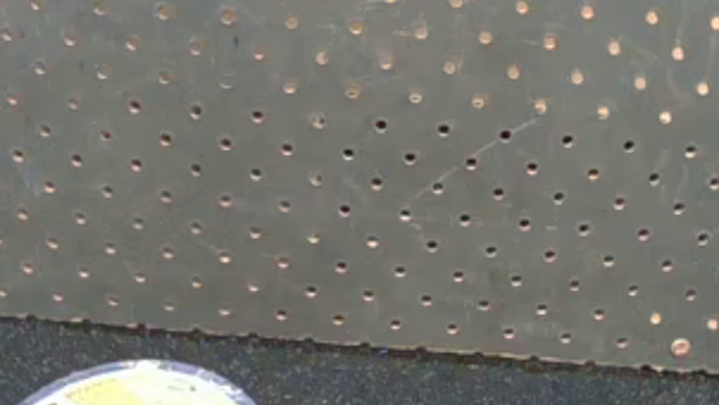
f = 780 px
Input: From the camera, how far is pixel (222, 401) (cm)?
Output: 25.4
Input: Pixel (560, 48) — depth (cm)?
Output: 30.8
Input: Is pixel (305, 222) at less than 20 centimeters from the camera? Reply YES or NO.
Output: NO.
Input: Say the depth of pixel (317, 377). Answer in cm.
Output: 33.8
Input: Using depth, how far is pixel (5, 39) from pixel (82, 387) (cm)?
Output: 15.2
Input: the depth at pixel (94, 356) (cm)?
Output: 34.3
